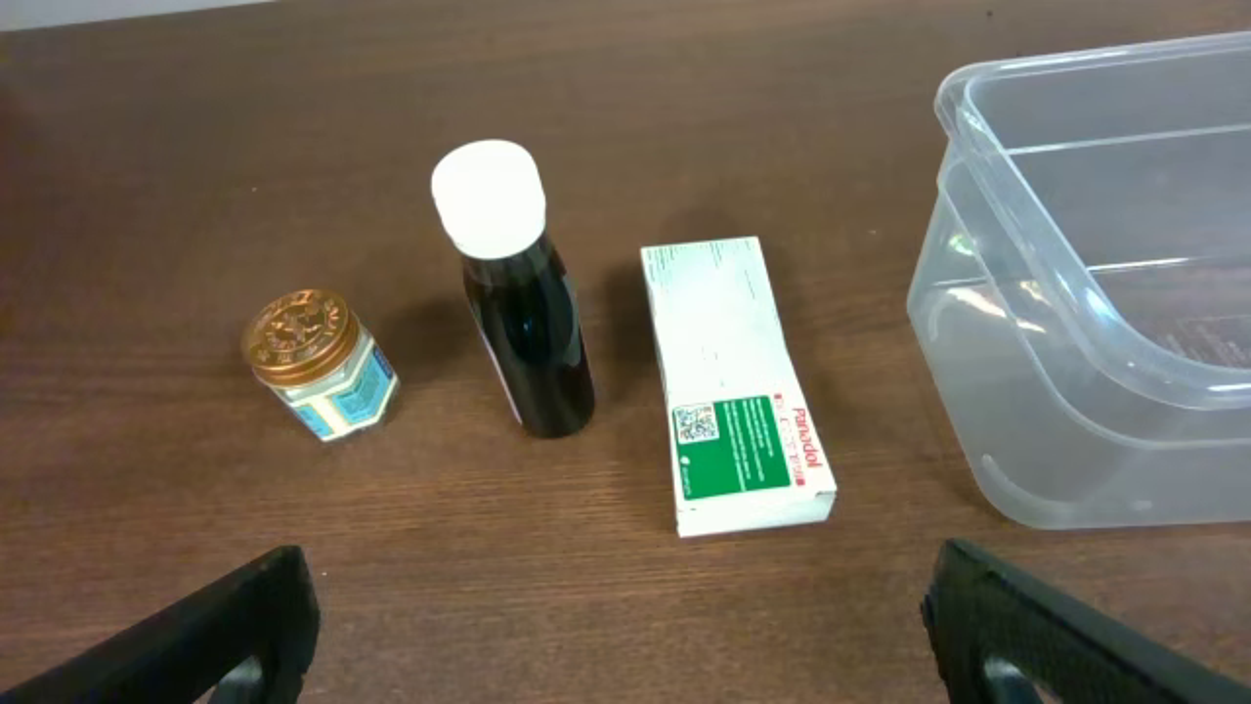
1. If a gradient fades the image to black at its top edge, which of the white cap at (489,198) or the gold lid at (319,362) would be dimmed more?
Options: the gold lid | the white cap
the white cap
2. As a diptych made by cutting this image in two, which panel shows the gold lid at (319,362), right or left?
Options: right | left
left
